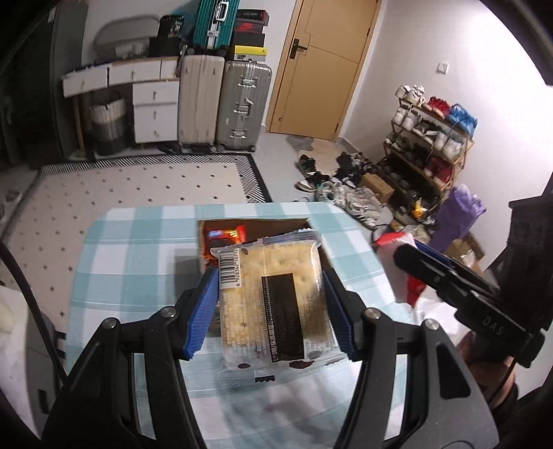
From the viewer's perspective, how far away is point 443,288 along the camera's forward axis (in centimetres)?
10.7

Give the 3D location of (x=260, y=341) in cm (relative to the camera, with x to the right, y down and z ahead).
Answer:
(-0.5, 6.4, 9.4)

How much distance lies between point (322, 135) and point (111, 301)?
102.25 inches

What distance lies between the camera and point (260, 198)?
4.286 ft

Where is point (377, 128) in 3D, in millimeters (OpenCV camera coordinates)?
(1134, -939, 1929)

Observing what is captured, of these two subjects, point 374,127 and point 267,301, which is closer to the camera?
point 267,301

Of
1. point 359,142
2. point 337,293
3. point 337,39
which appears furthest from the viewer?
point 359,142

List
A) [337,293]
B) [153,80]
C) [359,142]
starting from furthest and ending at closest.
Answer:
[359,142] → [153,80] → [337,293]

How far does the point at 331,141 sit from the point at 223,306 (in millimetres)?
2664

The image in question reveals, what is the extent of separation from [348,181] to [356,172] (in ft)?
0.48

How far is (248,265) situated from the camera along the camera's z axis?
11.6cm

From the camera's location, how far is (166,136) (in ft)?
4.69

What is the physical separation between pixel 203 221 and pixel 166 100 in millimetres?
1376

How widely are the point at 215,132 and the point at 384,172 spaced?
1.43 m

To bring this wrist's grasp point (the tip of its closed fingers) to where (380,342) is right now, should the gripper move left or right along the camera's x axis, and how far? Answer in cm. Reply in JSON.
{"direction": "right", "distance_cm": 3.7}

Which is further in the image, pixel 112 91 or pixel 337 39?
pixel 337 39

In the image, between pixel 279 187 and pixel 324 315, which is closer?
pixel 324 315

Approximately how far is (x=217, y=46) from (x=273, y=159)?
103.5cm

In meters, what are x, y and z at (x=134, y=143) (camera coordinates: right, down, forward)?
(-1.148, -0.614, 1.453)

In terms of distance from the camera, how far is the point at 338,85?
77.71 inches

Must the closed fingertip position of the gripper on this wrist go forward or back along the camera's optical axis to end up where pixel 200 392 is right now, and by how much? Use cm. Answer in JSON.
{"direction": "forward", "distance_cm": 9.0}

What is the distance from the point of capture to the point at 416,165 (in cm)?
129.0

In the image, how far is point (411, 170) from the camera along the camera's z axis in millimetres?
1455

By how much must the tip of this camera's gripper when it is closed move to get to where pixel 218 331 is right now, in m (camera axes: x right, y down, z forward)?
(-0.085, 0.153, 0.172)

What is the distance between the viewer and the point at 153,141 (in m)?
1.41

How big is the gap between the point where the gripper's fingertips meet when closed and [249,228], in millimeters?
243

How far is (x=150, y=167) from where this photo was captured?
1316mm
